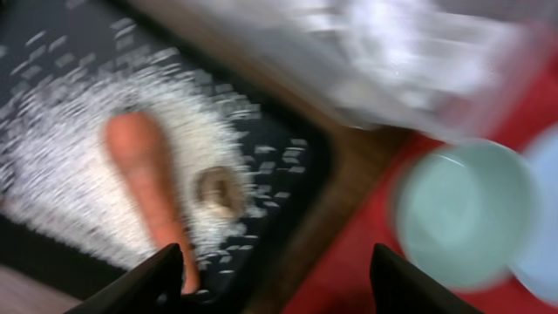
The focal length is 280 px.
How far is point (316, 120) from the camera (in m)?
0.24
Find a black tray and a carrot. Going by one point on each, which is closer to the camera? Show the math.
Black tray: at (78, 274), depth ≈ 21.8 cm
Carrot: at (136, 140), depth ≈ 18.1 cm
Compare the depths: 18.1 < 21.8
Closer to the camera: carrot
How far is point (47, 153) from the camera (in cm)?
20.4
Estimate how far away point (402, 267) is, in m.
0.07
